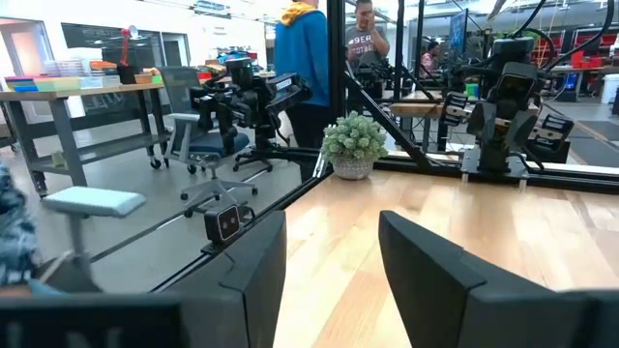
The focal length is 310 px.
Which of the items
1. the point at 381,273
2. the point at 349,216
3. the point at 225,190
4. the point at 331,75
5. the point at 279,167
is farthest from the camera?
the point at 279,167

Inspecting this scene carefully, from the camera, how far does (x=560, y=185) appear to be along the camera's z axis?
1.862ft

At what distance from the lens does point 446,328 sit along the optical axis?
0.067 metres

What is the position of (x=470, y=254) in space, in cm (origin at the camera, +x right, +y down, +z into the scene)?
(3.9, 2.0, 7.4)

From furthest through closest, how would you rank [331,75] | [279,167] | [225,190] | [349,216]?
[279,167], [225,190], [331,75], [349,216]

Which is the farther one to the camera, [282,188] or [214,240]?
[282,188]

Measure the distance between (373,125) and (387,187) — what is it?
4.89 inches

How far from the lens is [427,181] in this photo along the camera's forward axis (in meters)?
0.639

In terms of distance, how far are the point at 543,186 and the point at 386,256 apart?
0.637 metres

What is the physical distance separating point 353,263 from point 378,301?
0.069 meters

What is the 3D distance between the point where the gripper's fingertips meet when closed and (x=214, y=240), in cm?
33.7

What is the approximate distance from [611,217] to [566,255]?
0.167 meters

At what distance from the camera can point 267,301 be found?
0.075 m

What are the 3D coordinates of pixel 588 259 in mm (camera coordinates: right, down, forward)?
(340, 105, 372)

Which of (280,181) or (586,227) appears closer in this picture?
(586,227)

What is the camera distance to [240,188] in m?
2.593

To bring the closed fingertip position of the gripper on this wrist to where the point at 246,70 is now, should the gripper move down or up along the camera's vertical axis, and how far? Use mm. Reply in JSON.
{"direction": "up", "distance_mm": 262}

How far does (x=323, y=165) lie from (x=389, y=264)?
0.588m

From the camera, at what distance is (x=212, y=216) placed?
1.321 ft

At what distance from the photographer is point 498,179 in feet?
1.967

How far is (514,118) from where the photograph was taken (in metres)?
0.546

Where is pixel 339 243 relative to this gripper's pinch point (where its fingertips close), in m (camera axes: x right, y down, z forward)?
(0.036, 0.078, 0.318)

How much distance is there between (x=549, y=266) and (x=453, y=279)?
0.404m

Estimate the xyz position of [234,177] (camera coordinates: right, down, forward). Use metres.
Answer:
(-0.649, 0.045, 2.867)

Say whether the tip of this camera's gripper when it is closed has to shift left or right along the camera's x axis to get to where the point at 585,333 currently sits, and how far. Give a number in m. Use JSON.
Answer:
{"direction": "right", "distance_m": 0.024}

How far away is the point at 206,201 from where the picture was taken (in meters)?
2.320

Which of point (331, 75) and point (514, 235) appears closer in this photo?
point (514, 235)
